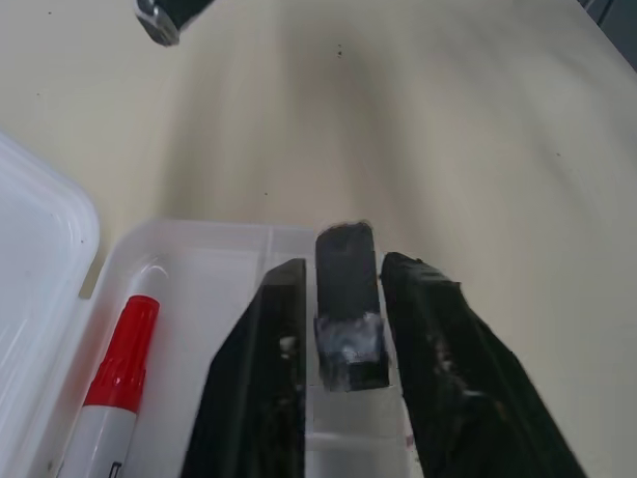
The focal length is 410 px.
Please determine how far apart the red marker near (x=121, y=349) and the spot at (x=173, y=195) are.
about 6.7 cm
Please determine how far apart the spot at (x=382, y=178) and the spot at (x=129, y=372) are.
about 11.9 cm
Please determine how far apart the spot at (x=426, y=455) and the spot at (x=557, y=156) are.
about 16.9 cm
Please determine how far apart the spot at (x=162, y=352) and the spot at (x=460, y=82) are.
about 19.4 cm
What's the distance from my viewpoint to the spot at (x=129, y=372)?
about 11.5 cm
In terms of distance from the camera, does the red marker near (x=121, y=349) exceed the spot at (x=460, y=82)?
nope
